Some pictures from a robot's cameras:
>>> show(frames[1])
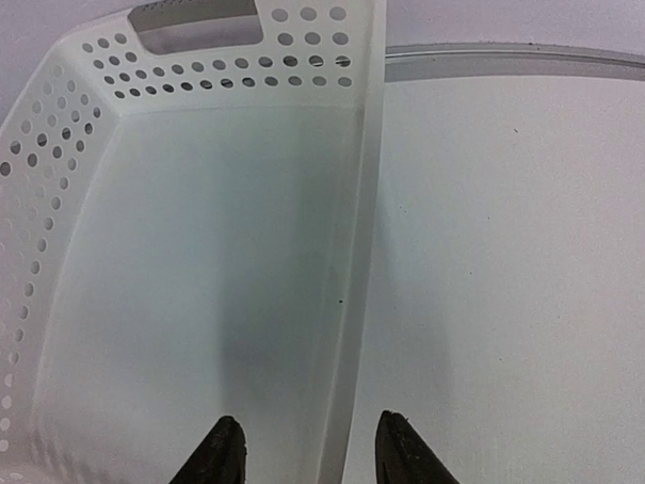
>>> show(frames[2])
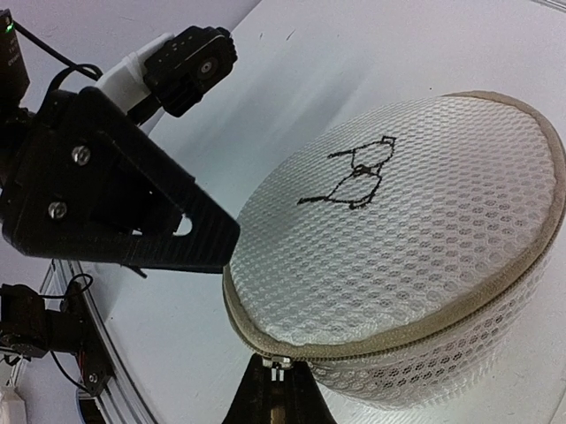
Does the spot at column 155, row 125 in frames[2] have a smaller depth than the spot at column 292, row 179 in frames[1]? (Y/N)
N
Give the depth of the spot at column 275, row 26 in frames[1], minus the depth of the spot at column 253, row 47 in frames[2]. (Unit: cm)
-26.9
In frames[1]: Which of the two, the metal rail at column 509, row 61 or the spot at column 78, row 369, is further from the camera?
metal rail at column 509, row 61
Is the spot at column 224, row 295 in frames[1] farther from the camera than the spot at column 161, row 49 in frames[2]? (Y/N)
Y
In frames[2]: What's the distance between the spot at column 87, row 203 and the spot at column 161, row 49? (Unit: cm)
10.0
